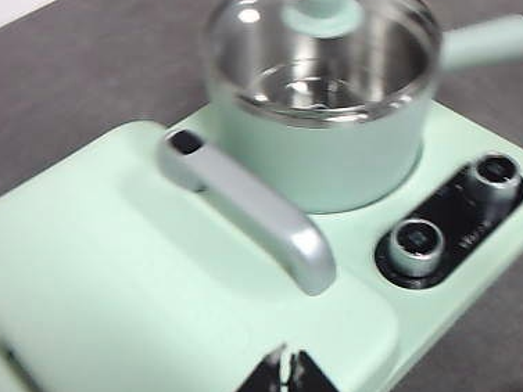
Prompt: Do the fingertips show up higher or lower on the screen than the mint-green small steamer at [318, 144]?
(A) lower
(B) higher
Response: A

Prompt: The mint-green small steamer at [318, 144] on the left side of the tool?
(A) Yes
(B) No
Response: B

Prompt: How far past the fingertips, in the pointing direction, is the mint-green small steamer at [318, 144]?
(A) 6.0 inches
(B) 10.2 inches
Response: B

